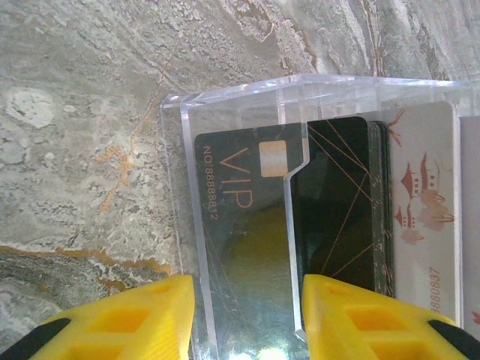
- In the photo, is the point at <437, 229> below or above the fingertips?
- The point at <437, 229> appears above the fingertips in the photo.
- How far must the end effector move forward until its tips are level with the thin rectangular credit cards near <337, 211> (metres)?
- Only counting the approach direction, the thin rectangular credit cards near <337, 211> is forward of the fingertip plane by 0.009 metres.
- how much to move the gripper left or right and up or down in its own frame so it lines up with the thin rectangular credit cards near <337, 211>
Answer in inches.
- In the gripper's own frame, pointing the fingers straight at the thin rectangular credit cards near <337, 211> calls for a shift of 1.1 inches right and 0.9 inches up.
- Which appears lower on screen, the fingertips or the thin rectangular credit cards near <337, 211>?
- In the photo, the fingertips appear lower than the thin rectangular credit cards near <337, 211>.
